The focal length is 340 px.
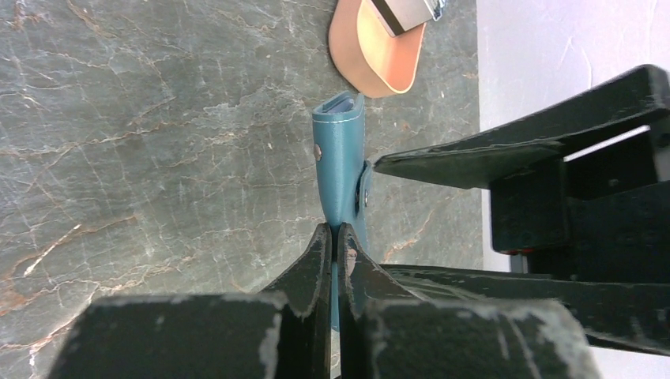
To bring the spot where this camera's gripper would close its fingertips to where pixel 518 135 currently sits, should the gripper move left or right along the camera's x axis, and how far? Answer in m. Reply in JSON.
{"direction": "right", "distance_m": 0.084}

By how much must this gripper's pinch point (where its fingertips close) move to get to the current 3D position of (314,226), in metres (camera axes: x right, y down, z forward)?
(-0.023, 0.015, 0.169)

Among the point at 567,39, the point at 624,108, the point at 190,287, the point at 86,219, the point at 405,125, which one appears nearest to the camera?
the point at 624,108

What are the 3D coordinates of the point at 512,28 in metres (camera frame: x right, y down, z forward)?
(0.308, -0.290, 0.607)

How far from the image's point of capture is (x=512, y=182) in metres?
0.188

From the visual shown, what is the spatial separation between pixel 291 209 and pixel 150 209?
0.373 ft

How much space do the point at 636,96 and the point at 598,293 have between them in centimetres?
7.5

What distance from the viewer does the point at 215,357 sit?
3.0 cm

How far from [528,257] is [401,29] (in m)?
0.312

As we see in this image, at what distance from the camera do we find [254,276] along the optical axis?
271mm

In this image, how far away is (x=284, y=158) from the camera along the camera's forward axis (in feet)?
0.964

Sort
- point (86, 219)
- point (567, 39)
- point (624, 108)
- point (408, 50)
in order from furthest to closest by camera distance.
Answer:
point (567, 39) → point (408, 50) → point (86, 219) → point (624, 108)

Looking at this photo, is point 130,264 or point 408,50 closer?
point 130,264

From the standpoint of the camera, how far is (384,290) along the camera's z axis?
3.07 inches

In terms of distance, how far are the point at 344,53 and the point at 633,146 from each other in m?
0.236

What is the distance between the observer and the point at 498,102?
0.628 metres

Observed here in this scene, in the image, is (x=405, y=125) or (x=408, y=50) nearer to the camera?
(x=408, y=50)

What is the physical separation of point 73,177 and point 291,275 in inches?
6.67

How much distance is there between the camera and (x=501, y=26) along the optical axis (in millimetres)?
618

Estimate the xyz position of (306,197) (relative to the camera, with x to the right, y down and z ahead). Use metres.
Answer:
(-0.031, 0.006, 0.313)

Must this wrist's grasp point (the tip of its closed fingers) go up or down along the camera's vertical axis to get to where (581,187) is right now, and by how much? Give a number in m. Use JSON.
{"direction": "up", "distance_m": 0.020}

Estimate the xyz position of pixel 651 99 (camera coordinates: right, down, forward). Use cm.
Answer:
(11.4, -3.3, 12.4)

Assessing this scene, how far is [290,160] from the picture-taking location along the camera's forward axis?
11.79 inches

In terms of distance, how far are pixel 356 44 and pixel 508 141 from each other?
193 millimetres

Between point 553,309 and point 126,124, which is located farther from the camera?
point 126,124

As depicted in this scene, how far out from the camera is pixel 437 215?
49.9 centimetres

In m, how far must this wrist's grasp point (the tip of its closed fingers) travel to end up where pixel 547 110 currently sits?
0.109
